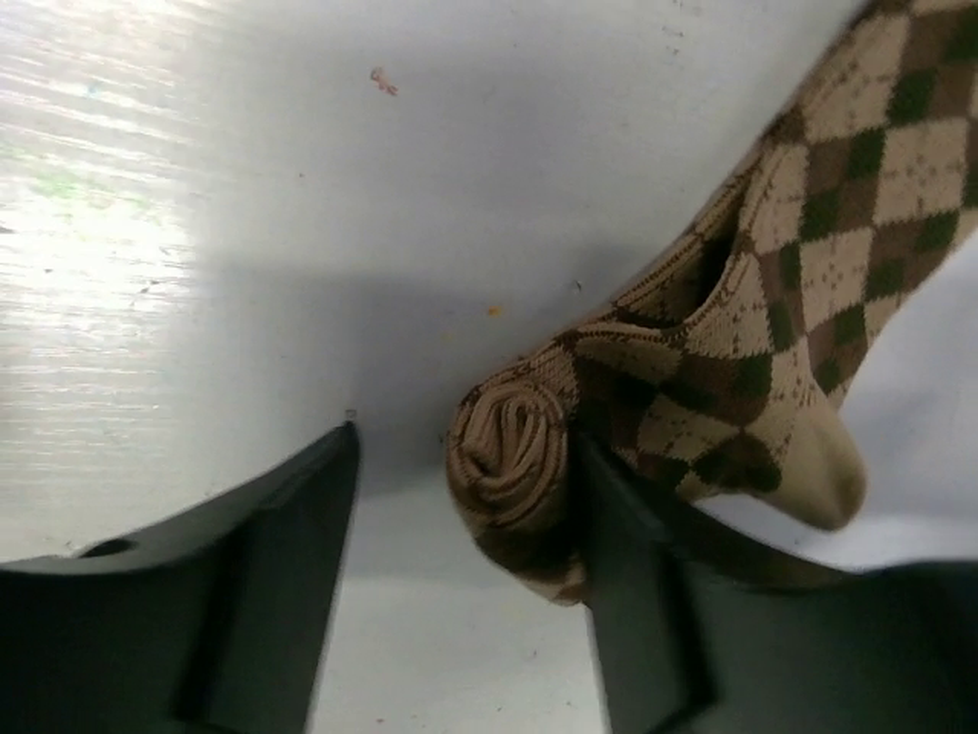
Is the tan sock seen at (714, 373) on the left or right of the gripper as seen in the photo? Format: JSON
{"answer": "right"}
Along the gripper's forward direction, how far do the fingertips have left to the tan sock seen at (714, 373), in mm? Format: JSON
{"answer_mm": 15}
